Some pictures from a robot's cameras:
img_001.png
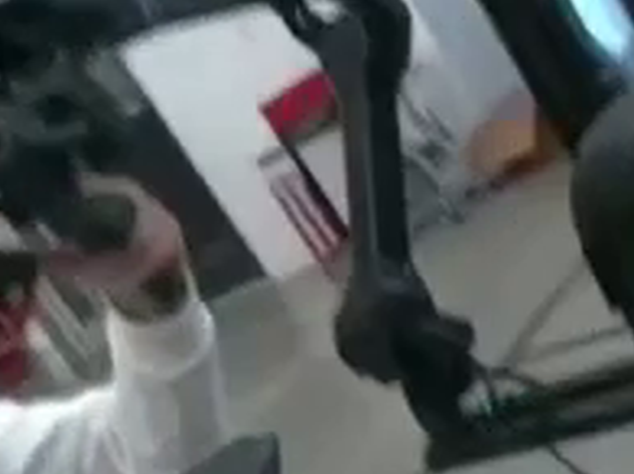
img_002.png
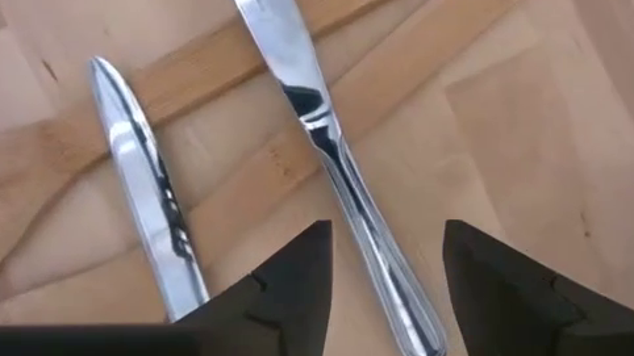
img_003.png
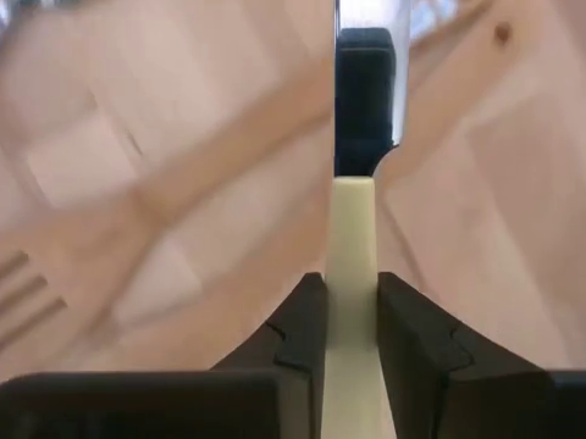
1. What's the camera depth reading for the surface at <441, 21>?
Around 0.17m
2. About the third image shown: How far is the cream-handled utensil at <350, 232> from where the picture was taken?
Around 0.09m
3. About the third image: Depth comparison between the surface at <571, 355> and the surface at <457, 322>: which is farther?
The surface at <571, 355>
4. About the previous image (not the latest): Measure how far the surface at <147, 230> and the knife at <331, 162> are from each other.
Around 0.07m
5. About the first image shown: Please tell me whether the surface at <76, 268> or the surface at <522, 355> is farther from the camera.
The surface at <522, 355>
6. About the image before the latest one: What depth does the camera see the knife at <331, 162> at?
Around 0.16m
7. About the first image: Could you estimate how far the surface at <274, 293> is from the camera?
Around 6.10m
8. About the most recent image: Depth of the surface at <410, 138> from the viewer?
Around 0.18m
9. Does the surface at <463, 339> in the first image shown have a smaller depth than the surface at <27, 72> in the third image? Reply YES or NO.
NO
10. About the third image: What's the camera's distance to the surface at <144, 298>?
Around 0.18m
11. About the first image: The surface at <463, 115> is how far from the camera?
Around 5.75m
